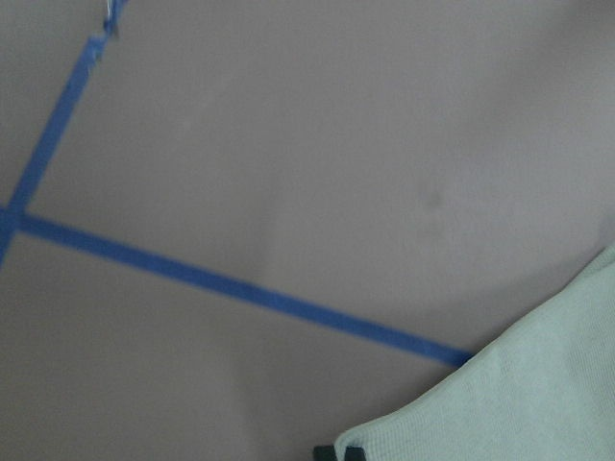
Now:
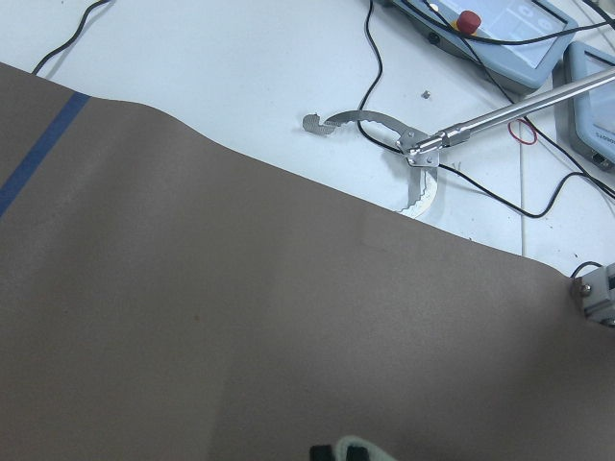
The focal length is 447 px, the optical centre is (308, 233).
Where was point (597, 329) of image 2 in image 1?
out of view
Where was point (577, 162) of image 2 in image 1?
out of view
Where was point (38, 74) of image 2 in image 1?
out of view
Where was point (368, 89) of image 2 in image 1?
out of view
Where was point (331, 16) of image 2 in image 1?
out of view
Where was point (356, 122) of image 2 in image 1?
out of view
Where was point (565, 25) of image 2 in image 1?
out of view
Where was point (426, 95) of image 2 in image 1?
out of view
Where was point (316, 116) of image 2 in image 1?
out of view
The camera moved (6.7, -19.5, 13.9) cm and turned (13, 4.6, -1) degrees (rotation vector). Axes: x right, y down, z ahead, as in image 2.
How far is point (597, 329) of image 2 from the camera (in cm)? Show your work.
In image 1: out of view, so can't triangulate
Depth: about 31.2 cm
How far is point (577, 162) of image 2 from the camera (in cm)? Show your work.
In image 1: out of view, so can't triangulate
Depth: about 57.2 cm
